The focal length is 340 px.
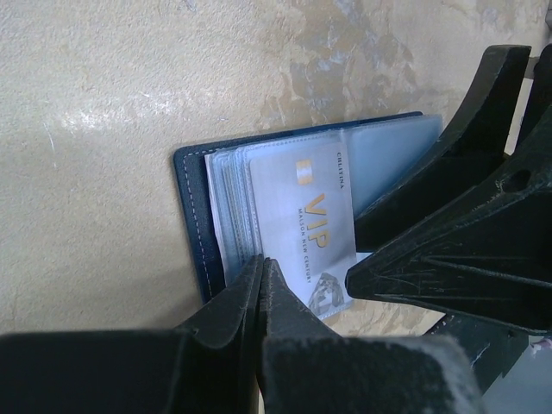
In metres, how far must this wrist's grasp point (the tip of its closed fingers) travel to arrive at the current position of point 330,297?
0.048

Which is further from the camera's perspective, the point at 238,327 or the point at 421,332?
the point at 421,332

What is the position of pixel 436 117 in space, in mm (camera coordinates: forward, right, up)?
(190, 88, 52)

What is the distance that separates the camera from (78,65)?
113 mm

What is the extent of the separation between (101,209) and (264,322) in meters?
0.079

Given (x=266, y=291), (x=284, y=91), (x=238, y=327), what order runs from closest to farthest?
(x=238, y=327) < (x=266, y=291) < (x=284, y=91)

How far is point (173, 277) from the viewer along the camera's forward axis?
141 millimetres

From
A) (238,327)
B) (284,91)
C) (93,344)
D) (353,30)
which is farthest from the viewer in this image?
(353,30)

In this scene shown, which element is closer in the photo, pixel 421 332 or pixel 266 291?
pixel 266 291

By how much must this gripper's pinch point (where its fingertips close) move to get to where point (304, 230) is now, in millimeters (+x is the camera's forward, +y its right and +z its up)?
(11, 19, 15)

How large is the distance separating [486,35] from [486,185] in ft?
0.684

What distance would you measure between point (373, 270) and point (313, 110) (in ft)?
0.280

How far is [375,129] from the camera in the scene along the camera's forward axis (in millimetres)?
172

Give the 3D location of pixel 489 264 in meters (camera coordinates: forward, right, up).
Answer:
(0.131, 0.082, -0.021)

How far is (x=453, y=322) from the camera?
28.3 centimetres

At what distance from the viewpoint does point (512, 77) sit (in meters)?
0.142

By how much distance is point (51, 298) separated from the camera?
4.58 inches

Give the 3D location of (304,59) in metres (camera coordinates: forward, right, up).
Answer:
(0.166, 0.012, 0.075)

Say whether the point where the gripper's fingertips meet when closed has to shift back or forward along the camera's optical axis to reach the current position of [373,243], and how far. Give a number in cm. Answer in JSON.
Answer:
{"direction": "forward", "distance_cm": 3.2}

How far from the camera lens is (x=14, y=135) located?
10.5cm

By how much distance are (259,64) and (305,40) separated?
0.102ft

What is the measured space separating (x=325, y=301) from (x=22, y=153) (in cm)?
14.1

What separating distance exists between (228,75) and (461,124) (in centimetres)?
10.8

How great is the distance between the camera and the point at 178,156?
0.134m

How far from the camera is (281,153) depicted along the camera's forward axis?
148 millimetres

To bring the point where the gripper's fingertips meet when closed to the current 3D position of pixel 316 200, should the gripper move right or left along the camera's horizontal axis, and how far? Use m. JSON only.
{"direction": "right", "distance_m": 0.025}
